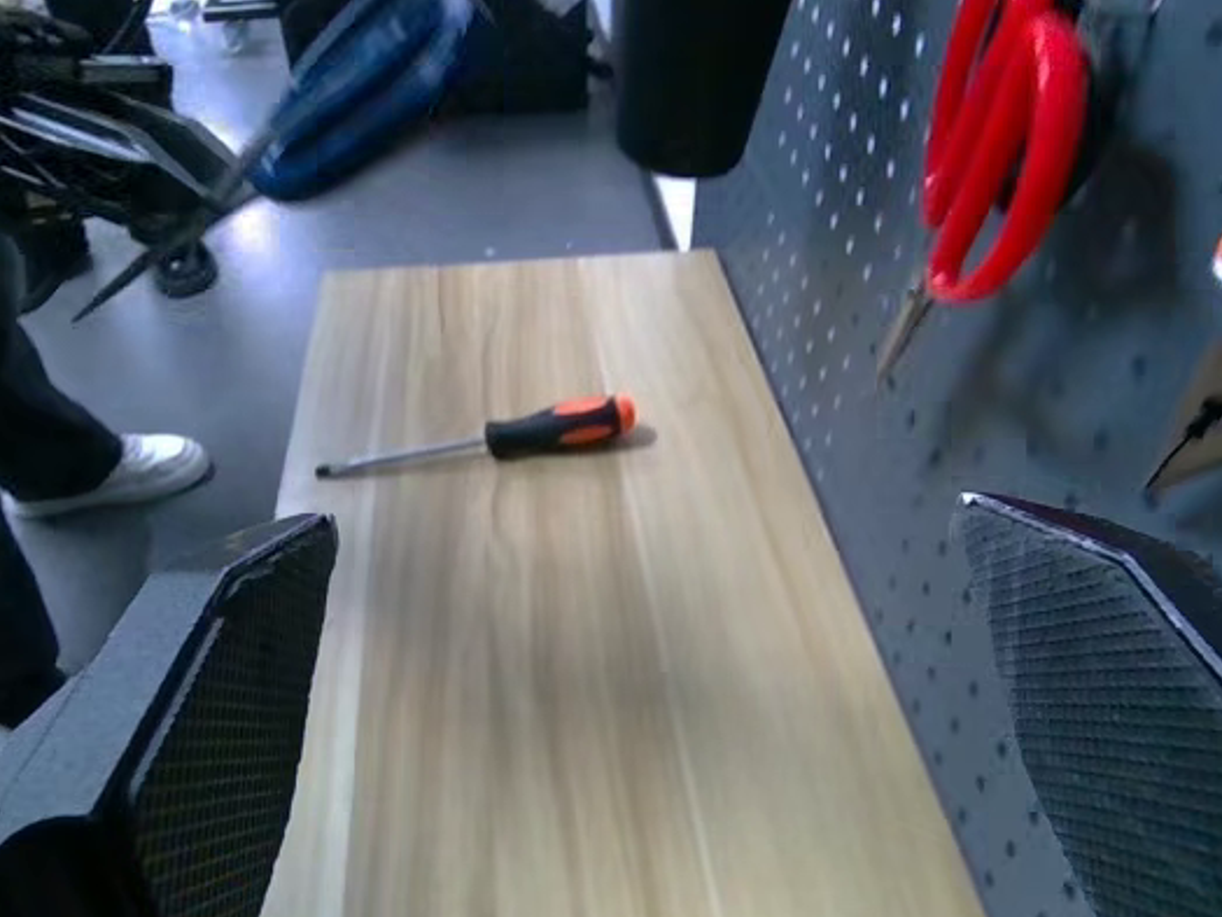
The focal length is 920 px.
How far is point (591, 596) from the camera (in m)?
0.444
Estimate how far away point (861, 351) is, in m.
0.410
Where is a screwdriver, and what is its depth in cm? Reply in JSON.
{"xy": [581, 423], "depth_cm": 51.7}
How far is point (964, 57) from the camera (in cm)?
25.0
